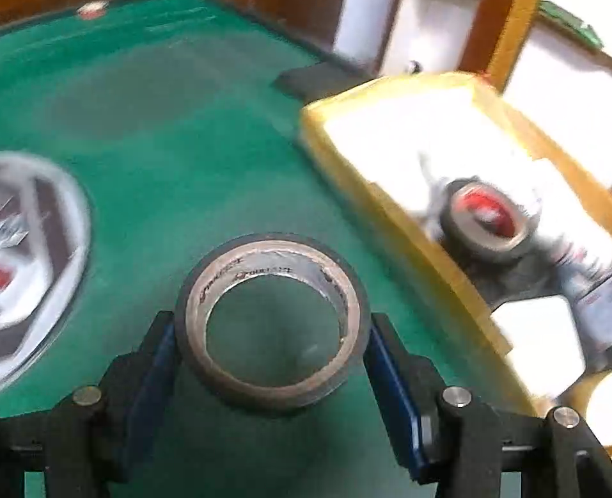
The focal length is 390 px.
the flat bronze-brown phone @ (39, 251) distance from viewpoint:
not in the image
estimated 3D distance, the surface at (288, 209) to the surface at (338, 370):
16 centimeters
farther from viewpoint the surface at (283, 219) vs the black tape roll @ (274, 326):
the surface at (283, 219)
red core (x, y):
(485, 221)
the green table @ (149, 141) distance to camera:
27 centimeters
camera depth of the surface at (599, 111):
93 centimeters
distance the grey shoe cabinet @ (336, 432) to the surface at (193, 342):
no grey shoe cabinet in this image
